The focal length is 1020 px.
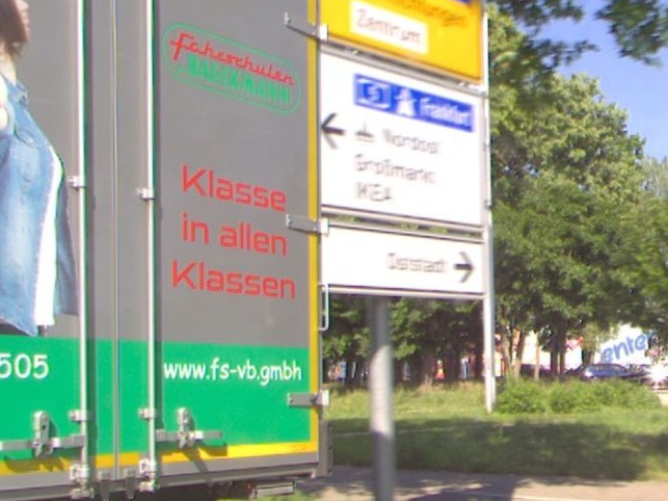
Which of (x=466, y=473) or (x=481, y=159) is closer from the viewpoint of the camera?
(x=481, y=159)

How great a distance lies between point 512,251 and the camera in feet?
135

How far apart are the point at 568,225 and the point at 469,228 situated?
3271 cm

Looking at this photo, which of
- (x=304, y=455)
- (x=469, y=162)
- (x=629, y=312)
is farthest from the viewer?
(x=629, y=312)

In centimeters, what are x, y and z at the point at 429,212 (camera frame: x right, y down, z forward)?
(79, -30, 834)

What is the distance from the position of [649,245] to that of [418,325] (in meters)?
34.9

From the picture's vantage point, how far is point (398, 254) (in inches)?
318

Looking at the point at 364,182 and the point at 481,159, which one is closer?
the point at 364,182

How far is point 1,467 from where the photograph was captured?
401 centimetres

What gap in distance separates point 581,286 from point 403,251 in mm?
33413

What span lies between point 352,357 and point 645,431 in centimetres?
1449

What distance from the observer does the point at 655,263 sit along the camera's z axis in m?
13.9

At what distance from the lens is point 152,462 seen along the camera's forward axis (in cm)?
451

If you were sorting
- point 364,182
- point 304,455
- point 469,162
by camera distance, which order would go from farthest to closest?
1. point 469,162
2. point 364,182
3. point 304,455

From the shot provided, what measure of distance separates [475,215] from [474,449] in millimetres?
8320

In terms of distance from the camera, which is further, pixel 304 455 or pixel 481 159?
pixel 481 159

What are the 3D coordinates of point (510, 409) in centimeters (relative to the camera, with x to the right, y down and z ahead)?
(443, 380, 2540)

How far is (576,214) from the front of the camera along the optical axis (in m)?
40.5

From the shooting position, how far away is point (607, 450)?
1651 centimetres

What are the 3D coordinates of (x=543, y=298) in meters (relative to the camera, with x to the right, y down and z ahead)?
(8.35, 1.74, 40.23)

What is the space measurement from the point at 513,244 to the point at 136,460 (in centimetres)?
3778

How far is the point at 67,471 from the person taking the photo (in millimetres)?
4216

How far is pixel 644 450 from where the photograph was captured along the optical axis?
16171 mm
